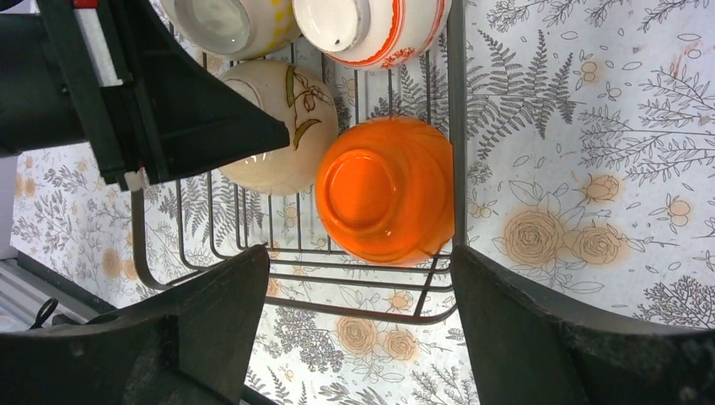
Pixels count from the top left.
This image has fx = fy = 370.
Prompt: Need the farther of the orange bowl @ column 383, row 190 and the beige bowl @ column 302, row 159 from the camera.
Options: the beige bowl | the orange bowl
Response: the beige bowl

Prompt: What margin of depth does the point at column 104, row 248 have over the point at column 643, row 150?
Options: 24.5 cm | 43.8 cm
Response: 24.5 cm

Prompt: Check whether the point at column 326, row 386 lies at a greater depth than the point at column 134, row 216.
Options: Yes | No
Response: Yes

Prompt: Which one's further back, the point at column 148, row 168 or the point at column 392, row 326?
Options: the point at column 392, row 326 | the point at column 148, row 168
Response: the point at column 392, row 326

